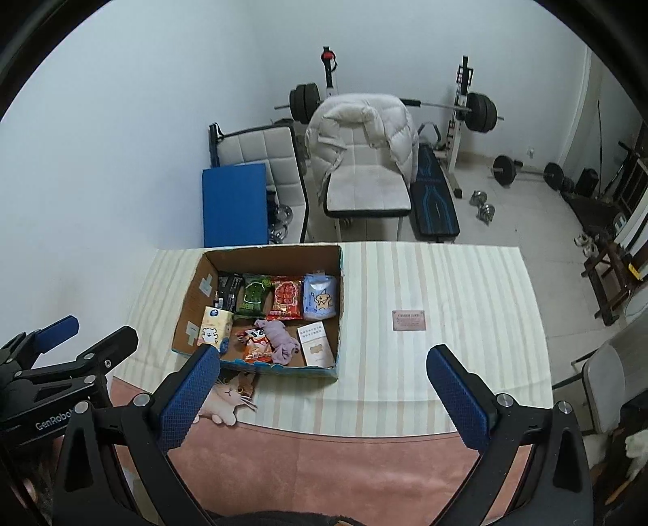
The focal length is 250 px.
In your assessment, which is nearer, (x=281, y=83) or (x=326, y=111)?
(x=326, y=111)

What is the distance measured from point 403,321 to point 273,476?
1.420ft

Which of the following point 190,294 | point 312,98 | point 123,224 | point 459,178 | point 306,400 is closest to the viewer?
point 306,400

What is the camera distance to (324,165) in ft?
4.381

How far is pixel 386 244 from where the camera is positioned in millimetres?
639

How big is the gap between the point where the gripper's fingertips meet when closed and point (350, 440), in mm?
394

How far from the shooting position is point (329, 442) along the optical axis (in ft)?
1.321

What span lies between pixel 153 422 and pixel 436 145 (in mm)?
2423

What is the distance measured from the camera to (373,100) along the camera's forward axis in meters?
1.057

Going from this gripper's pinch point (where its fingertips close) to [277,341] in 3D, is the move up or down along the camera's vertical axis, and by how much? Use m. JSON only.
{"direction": "down", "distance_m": 0.097}

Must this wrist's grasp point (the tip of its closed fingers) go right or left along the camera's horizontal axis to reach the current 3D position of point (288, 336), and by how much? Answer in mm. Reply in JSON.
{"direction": "left", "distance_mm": 71}

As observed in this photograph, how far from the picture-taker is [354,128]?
46.49 inches

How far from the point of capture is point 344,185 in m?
1.262

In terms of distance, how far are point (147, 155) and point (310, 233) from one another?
3.670 feet

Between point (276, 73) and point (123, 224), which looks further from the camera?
point (276, 73)

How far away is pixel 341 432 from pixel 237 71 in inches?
68.01

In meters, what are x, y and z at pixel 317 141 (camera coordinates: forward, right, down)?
(1.227, -0.030, -0.733)

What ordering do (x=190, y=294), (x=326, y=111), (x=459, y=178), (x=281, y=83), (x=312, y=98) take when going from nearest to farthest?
(x=190, y=294) < (x=326, y=111) < (x=312, y=98) < (x=281, y=83) < (x=459, y=178)

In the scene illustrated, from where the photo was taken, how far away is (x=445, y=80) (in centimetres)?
137.9

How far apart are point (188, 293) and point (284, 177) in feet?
2.609

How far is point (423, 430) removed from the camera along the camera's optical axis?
1.275 feet

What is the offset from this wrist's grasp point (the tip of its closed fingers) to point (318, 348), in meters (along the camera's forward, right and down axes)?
(0.358, -0.009, 0.110)

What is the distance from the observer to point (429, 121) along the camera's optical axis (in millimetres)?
1718

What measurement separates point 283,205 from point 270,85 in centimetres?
126.1

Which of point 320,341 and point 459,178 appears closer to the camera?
point 320,341

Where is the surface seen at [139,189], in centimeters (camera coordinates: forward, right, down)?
(62.1, -60.1, -28.1)

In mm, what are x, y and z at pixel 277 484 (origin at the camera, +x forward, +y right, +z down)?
(357, -89, 413)
